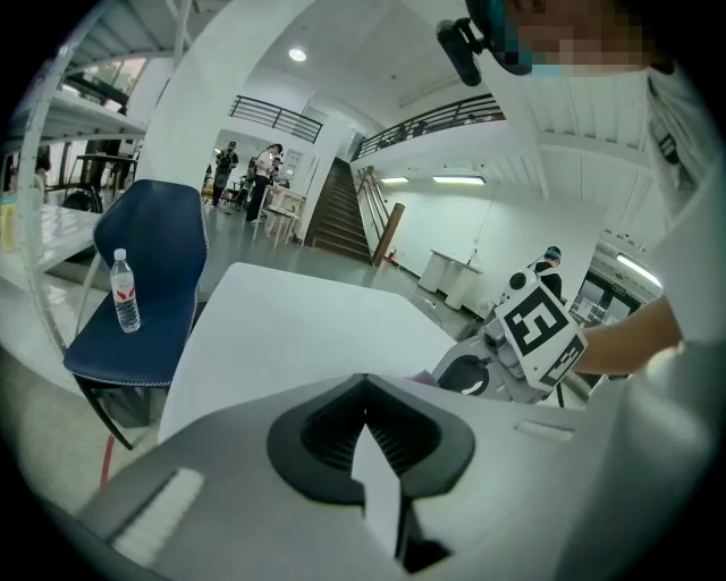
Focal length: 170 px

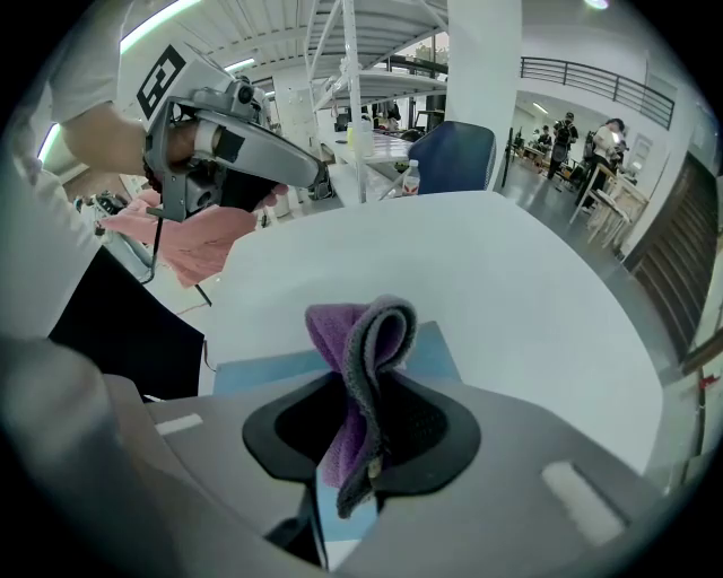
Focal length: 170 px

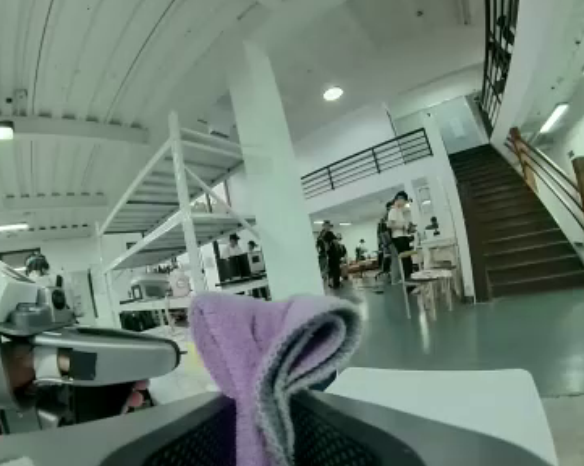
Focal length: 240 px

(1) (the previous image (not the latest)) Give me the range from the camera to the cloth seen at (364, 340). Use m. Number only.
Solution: 0.09
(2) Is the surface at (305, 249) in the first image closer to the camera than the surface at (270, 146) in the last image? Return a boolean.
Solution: false
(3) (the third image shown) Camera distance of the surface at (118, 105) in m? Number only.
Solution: 1.90
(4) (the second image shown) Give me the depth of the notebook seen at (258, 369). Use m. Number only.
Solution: 0.13
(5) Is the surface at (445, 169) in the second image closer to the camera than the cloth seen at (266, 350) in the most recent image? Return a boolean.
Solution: false
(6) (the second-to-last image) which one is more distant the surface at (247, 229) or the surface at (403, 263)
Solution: surface at (247, 229)
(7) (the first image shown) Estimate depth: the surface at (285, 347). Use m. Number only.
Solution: 0.23
